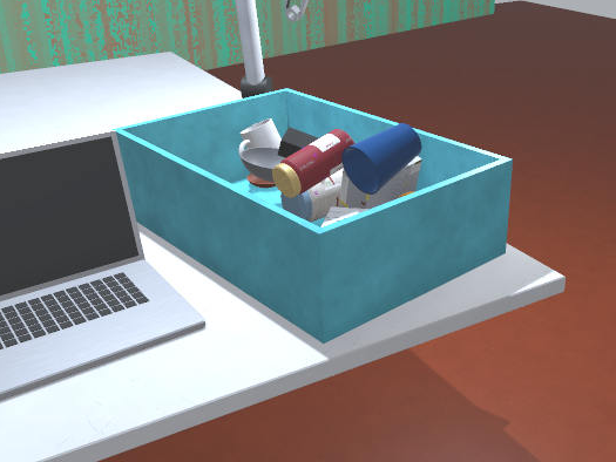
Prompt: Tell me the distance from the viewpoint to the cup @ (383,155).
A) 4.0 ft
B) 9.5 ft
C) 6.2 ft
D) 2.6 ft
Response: A

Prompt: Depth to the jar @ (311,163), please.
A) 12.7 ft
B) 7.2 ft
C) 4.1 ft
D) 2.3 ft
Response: C

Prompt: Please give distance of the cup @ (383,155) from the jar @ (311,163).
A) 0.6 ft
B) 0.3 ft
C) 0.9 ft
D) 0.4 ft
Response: D

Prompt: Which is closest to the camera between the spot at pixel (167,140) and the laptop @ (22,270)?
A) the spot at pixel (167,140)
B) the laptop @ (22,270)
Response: B

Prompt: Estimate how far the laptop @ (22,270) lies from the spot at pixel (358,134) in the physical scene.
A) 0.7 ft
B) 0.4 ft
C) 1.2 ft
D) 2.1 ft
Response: D

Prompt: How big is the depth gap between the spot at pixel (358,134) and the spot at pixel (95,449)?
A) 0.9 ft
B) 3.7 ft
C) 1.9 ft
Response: C

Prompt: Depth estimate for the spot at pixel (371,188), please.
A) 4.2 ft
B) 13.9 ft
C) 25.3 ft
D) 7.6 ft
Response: A

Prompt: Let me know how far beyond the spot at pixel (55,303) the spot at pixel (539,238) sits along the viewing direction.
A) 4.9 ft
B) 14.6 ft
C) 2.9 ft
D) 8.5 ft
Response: A

